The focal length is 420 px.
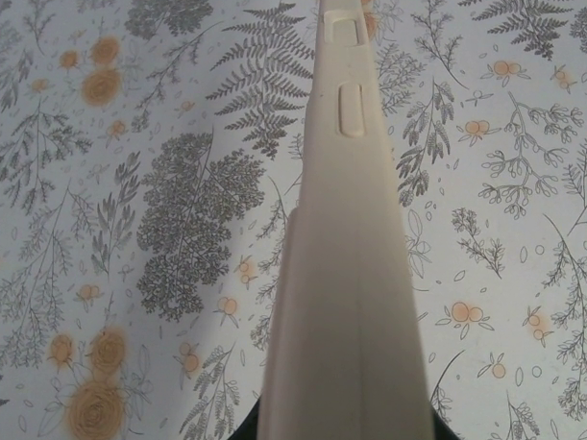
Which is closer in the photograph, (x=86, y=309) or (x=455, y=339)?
(x=455, y=339)

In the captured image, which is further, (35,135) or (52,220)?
(35,135)

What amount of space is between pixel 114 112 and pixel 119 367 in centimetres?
22.0

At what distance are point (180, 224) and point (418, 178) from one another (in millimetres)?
189

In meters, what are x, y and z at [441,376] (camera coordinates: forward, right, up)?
(0.261, 0.096, -0.101)

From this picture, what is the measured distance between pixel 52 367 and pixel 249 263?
16.9 cm

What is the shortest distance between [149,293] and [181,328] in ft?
0.127

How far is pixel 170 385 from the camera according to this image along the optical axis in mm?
304

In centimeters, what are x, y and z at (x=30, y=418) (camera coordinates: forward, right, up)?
(32.3, -19.1, -14.5)

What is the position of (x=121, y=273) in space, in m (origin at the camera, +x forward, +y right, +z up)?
(0.340, -0.134, -0.042)

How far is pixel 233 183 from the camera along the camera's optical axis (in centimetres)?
33.9

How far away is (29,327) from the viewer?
0.346 meters

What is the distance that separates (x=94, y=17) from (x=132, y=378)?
0.350m

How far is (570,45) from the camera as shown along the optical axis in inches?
11.91

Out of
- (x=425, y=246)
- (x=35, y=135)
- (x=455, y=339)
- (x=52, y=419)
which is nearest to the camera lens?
(x=455, y=339)

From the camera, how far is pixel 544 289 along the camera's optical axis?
0.259 meters

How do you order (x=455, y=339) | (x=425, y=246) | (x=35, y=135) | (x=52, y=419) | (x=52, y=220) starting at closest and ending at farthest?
(x=455, y=339)
(x=425, y=246)
(x=52, y=419)
(x=52, y=220)
(x=35, y=135)

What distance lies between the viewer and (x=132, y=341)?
32.1 centimetres

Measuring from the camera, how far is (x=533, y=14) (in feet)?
1.041

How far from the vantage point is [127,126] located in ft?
1.253

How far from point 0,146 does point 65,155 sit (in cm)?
7.4

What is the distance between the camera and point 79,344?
331 millimetres

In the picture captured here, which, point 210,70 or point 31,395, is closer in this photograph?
point 31,395
